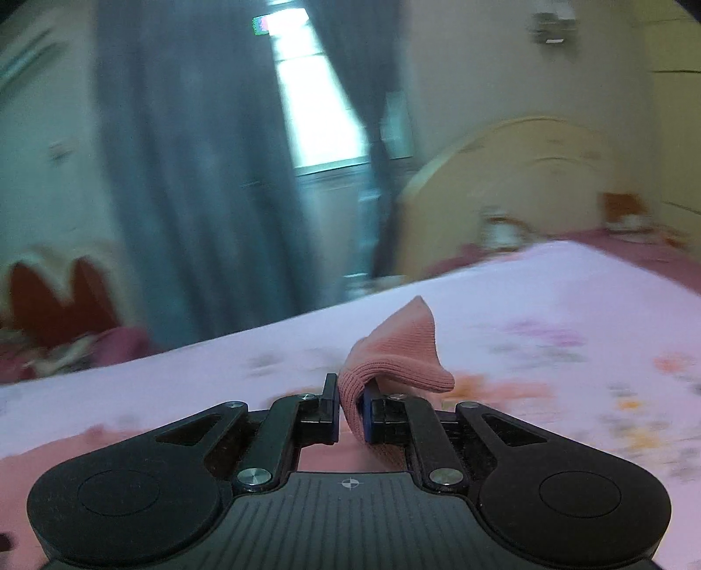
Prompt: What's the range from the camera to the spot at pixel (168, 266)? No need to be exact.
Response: 48 in

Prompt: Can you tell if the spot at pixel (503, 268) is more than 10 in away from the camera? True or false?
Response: True

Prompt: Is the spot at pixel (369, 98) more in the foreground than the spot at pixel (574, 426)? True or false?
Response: False

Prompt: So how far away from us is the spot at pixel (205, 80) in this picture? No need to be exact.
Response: 38 in

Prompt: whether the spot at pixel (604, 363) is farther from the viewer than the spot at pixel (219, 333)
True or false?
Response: False

